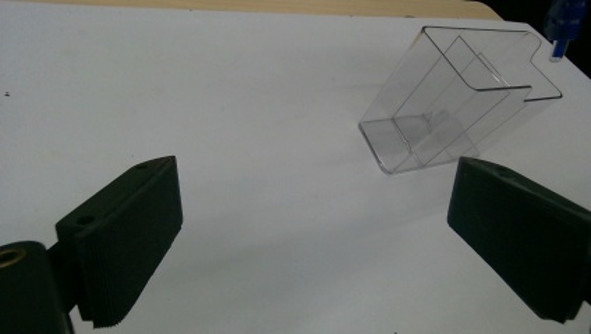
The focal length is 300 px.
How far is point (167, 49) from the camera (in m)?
0.27
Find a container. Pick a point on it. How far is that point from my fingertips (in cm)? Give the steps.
Where the fingertips would meet: pixel (322, 172), depth ≈ 11.2 cm
Container: pixel (446, 105), depth ≈ 19.9 cm
Forward = object depth - fingertip depth = 19.9 - 11.2 = 8.7 cm
Right of the fingertips ≈ 9.0 cm
Down from the fingertips ≈ -4.3 cm
Straight-line distance = √(forward² + right² + down²) = √(8.7² + 9.0² + (-4.3)²) = 13.2 cm
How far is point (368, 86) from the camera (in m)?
0.32
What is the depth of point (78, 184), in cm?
18.8
